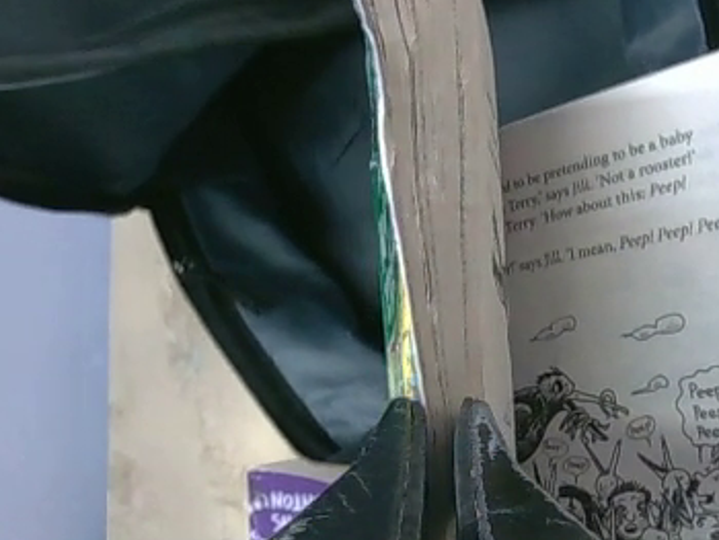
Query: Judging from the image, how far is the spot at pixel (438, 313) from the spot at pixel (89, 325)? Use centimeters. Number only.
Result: 64.3
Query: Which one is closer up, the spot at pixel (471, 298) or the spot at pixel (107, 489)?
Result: spot at pixel (471, 298)
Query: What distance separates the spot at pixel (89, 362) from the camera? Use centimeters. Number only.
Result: 73.4
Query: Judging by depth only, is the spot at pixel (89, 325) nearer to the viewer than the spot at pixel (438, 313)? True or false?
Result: false
